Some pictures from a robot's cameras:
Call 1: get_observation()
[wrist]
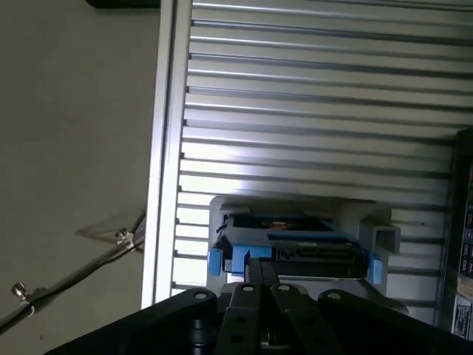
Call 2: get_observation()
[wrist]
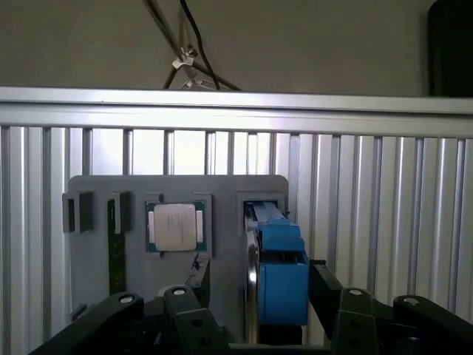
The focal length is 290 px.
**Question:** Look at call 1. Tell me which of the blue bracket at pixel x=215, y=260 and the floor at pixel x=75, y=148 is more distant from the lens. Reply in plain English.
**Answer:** The more distant is the floor.

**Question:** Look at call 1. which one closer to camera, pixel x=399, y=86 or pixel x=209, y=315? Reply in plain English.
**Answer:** That would be pixel x=209, y=315.

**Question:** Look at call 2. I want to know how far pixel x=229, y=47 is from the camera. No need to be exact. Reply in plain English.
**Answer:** Approximately 109 cm.

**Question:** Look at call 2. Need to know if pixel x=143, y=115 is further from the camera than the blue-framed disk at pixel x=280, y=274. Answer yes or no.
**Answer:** Yes.

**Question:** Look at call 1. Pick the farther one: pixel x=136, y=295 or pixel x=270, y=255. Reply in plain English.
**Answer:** I think pixel x=136, y=295.

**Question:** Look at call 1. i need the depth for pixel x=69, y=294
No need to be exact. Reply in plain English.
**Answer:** It's about 120 cm away.

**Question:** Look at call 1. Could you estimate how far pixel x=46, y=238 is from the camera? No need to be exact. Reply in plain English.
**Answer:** Estimated at 119 cm.

